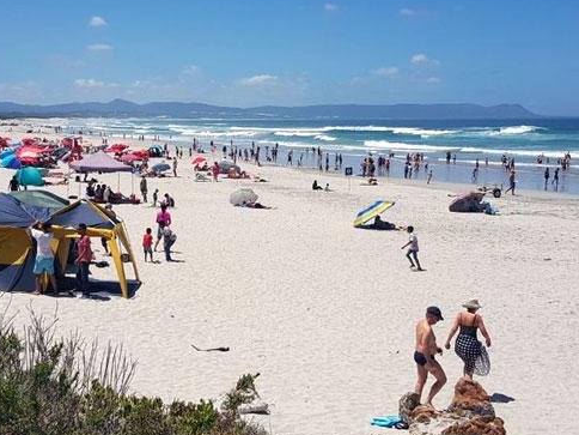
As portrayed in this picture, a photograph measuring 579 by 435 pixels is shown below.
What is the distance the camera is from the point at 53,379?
474 centimetres

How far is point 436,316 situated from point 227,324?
3863 mm

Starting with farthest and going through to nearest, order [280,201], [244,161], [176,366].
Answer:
[244,161] → [280,201] → [176,366]

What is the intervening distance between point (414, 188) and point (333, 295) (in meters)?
22.9

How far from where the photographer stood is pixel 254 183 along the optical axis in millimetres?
35493

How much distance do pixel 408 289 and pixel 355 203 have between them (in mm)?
14754

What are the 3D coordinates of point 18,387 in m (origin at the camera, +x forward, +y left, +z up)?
(4.04, 1.51, -0.95)

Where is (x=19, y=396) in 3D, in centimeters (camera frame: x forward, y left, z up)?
(387, 144, -95)

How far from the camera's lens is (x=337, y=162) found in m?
51.6

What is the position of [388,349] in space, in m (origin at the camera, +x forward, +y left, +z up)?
(10.71, -1.38, -1.86)

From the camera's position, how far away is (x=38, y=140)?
54742mm

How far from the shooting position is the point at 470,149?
7191cm

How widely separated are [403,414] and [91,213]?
6642 millimetres

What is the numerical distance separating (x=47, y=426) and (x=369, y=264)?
44.7 feet

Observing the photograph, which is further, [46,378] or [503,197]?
[503,197]

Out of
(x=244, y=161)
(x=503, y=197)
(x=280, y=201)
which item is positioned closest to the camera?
(x=280, y=201)

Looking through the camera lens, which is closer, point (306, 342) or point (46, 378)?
point (46, 378)

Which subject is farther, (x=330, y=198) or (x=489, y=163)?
(x=489, y=163)

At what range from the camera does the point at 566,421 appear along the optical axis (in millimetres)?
8579

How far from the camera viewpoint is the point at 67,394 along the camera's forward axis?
4.41m

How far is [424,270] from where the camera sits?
55.0 feet

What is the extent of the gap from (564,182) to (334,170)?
45.3 feet

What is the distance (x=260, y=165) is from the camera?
160 feet
